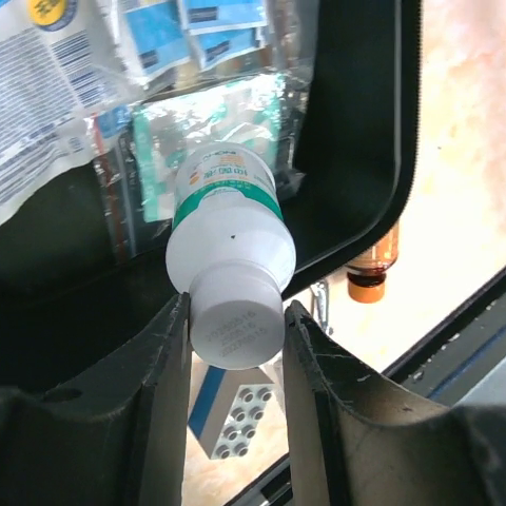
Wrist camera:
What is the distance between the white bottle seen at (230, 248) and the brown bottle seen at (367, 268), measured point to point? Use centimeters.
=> 20.4
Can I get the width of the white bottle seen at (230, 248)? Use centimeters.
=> 4.5
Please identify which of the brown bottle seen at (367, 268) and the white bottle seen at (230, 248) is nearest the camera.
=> white bottle
